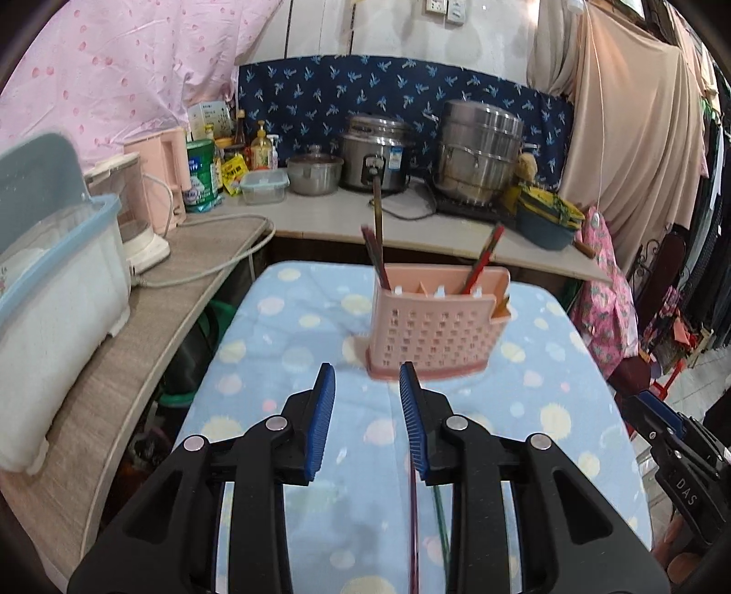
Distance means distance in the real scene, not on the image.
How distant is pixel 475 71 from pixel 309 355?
1.172 m

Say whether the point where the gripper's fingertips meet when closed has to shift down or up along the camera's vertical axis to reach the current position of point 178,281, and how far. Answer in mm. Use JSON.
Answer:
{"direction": "up", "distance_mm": 59}

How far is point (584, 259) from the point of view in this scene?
2.470ft

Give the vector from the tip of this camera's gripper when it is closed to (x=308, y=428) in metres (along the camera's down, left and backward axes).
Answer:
(0.005, 0.017, 0.053)

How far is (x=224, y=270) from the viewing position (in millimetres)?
442

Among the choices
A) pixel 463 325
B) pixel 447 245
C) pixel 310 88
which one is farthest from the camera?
pixel 310 88

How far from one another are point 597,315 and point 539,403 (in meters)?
0.708

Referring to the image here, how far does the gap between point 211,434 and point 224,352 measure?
138mm

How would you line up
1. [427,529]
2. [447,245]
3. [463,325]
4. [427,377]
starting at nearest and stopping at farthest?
[427,529] < [463,325] < [427,377] < [447,245]

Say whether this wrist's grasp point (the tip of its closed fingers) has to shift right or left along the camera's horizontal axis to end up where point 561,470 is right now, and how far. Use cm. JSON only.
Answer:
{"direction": "right", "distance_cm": 5.2}

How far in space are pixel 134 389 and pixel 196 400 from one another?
9.4 centimetres

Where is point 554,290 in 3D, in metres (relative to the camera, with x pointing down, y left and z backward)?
(-0.021, -0.676, -0.846)

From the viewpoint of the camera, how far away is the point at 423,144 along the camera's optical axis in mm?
1029

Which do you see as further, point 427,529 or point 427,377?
point 427,377

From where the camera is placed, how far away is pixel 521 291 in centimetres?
59.0

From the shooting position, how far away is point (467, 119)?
659mm

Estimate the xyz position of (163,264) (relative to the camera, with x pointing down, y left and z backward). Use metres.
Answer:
(-0.061, 0.394, -0.439)

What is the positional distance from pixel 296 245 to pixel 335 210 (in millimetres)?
154

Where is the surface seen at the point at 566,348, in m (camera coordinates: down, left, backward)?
(0.103, -0.393, -0.443)

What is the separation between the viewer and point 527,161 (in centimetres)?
79.7

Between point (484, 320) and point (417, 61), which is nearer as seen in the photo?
point (484, 320)

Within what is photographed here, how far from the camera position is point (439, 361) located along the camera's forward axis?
14.24 inches

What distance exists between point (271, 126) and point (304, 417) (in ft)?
4.201

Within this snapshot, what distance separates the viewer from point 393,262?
720 mm

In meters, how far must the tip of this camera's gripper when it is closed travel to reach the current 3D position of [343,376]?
0.261

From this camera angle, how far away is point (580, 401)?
343mm
